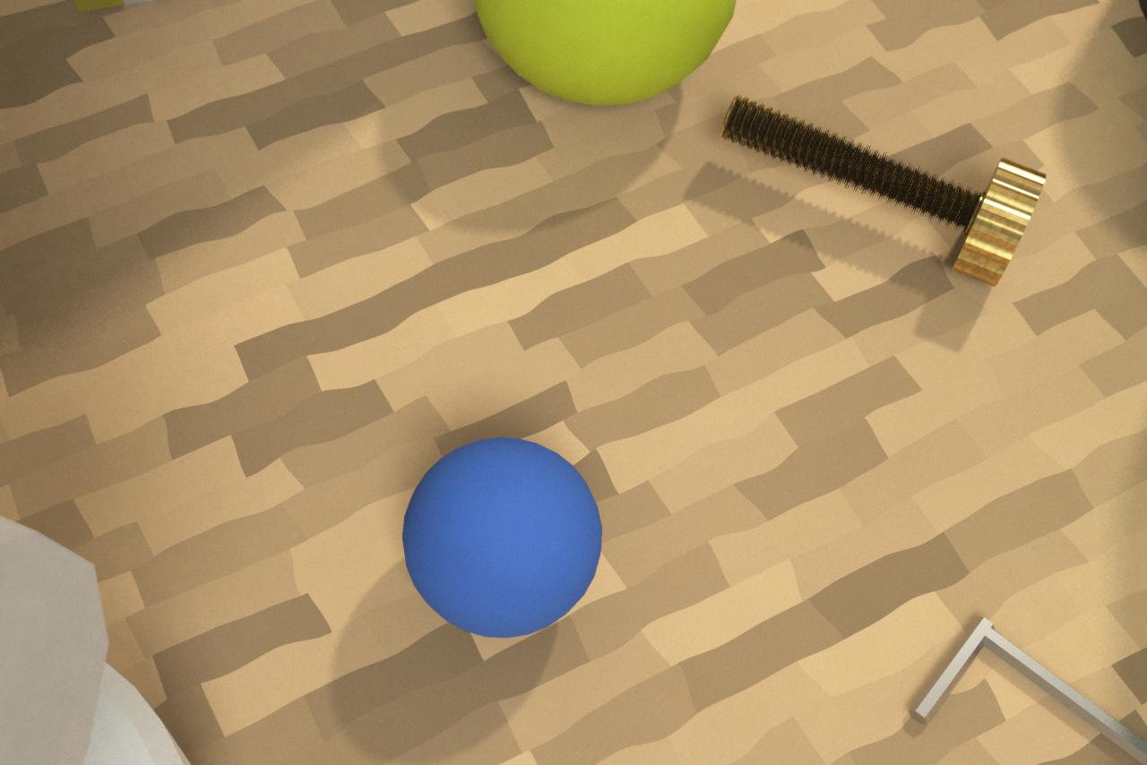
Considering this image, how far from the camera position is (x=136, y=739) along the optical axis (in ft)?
0.795

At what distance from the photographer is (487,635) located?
276 millimetres

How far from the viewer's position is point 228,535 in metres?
0.300

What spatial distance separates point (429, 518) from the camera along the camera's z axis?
268mm

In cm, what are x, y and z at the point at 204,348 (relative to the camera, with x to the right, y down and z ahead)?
(-8.5, -0.8, 32.3)

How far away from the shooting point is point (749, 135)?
343 millimetres

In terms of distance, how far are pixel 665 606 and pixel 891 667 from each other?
1.91 inches

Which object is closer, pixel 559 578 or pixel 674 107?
pixel 559 578

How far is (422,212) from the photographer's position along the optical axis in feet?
1.135

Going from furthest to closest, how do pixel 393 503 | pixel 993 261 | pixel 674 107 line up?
pixel 674 107
pixel 993 261
pixel 393 503

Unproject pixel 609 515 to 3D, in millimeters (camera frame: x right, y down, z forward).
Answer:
(8, 29, 307)

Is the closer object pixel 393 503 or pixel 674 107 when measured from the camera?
pixel 393 503

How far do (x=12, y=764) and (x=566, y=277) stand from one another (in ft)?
0.661

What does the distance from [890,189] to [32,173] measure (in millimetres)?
209

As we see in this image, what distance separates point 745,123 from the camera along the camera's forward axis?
1.126 ft

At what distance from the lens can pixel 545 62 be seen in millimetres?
334

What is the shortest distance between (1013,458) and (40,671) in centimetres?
22.8
